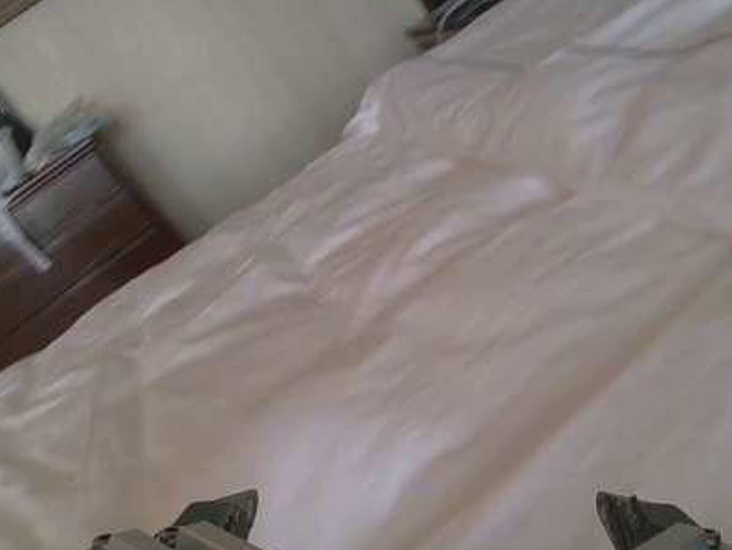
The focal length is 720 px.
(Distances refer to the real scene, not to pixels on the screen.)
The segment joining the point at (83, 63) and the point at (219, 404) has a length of 2.8 m.
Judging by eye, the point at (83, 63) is 3.2 m from the camera.
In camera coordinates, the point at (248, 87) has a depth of 3.5 m.
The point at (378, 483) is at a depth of 0.5 m.
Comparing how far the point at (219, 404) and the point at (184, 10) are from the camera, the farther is the point at (184, 10).
